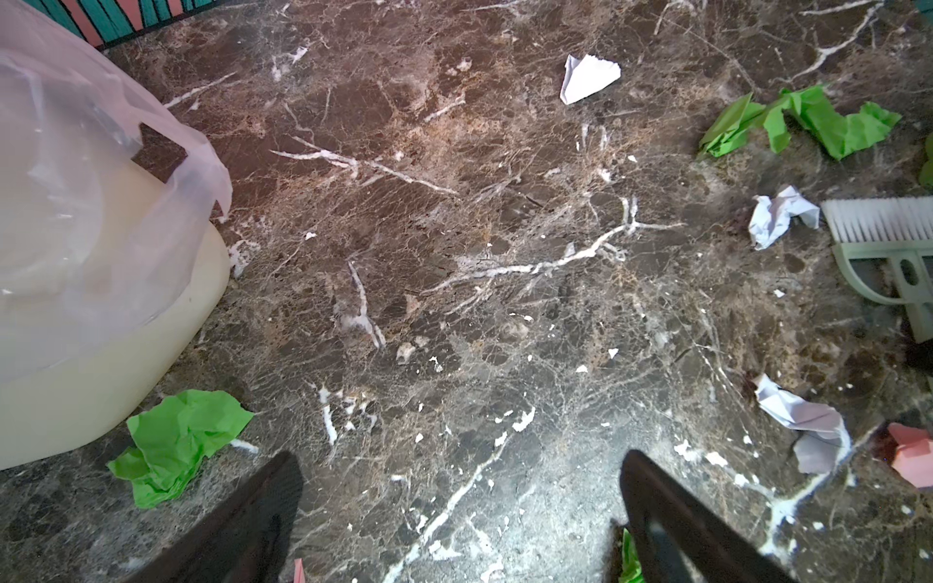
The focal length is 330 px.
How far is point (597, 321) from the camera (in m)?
0.262
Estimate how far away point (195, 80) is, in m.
0.307
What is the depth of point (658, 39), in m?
0.324
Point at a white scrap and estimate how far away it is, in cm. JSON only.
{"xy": [780, 214], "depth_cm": 25.9}
